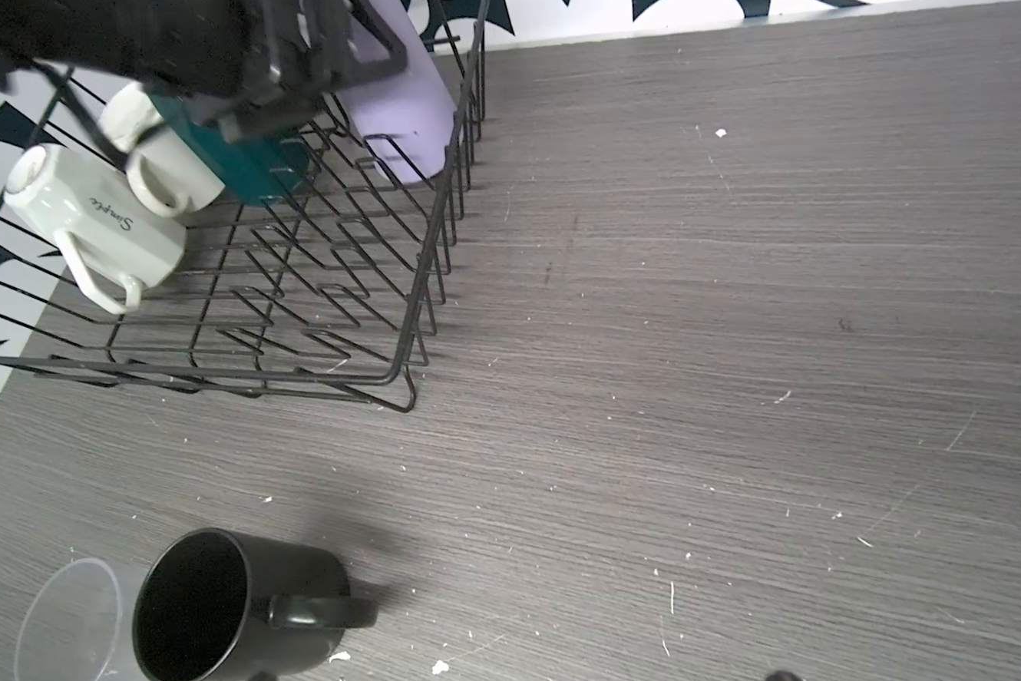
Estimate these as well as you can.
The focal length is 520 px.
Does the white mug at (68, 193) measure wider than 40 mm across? Yes
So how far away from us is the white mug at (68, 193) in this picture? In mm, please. 416 mm
